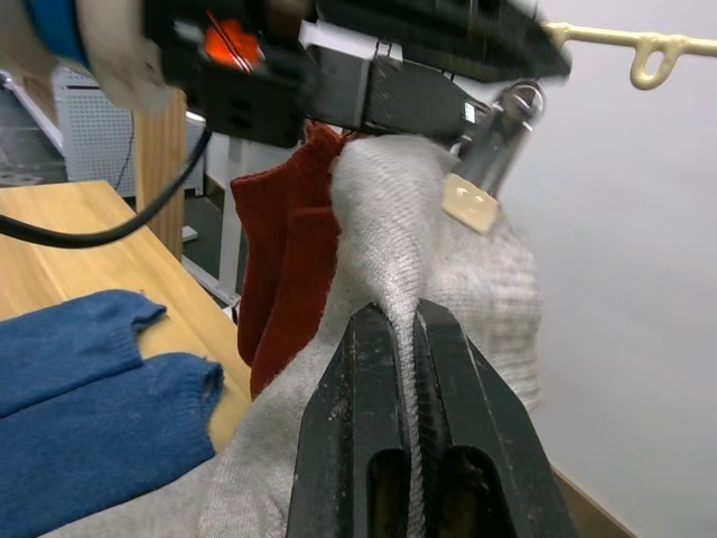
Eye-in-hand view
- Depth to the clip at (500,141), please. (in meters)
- Approximately 0.136 m
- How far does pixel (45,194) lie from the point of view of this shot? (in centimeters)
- Approximately 46.6 cm
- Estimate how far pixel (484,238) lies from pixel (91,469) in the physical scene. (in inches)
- Approximately 9.6 in
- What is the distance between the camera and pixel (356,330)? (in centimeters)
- Approximately 8.0 cm
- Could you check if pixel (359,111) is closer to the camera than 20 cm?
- Yes
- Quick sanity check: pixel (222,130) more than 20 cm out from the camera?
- No
